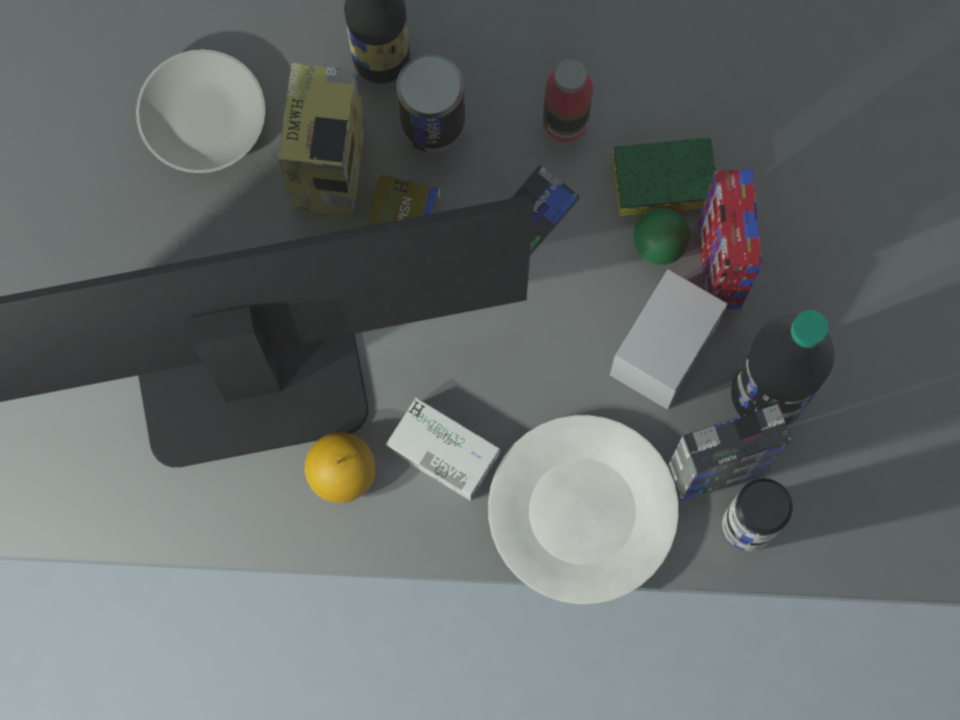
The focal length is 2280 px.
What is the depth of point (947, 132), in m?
2.340
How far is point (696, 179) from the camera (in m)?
2.295
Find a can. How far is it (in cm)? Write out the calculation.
Pixel: (431, 103)
Endpoints: (399, 105), (464, 101)
Apparent size = √((464 − 399)² + (105 − 101)²) = 65 px
Physical size ≈ 6.3 cm
Depth = focal length × physical size ÷ apparent size = 2280 × 6.3 ÷ 65 = 221.0 cm
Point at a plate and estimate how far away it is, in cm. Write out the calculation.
Pixel: (583, 509)
Endpoints: (516, 442), (649, 576)
Apparent size = √((649 − 516)² + (576 − 442)²) = 189 px
Physical size ≈ 18.5 cm
Depth = focal length × physical size ÷ apparent size = 2280 × 18.5 ÷ 189 = 223.2 cm
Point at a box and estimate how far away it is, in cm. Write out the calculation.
Pixel: (443, 449)
Endpoints: (400, 422), (485, 475)
Apparent size = √((485 − 400)² + (475 − 422)²) = 100 px
Physical size ≈ 9.9 cm
Depth = focal length × physical size ÷ apparent size = 2280 × 9.9 ÷ 100 = 225.7 cm
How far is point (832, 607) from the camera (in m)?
3.109
